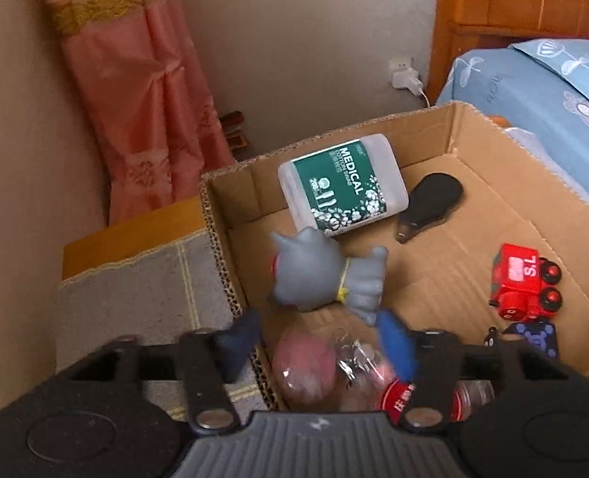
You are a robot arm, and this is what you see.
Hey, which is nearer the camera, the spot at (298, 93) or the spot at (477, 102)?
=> spot at (477, 102)
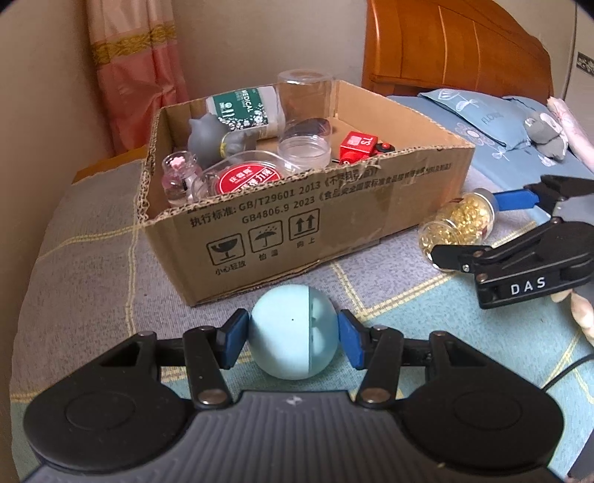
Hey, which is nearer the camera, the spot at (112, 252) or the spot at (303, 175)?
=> spot at (303, 175)
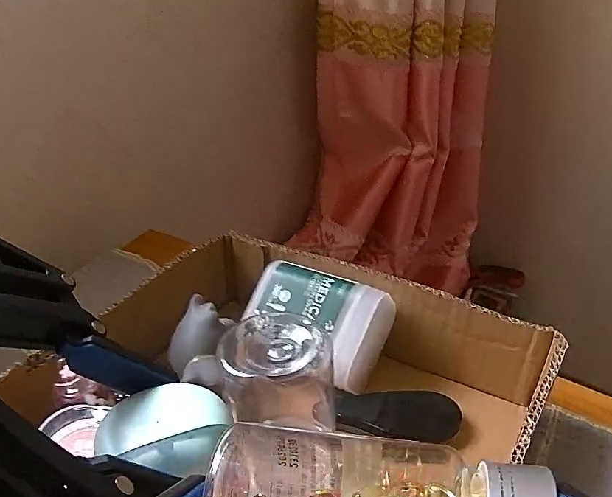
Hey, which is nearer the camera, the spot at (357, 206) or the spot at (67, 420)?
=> spot at (67, 420)
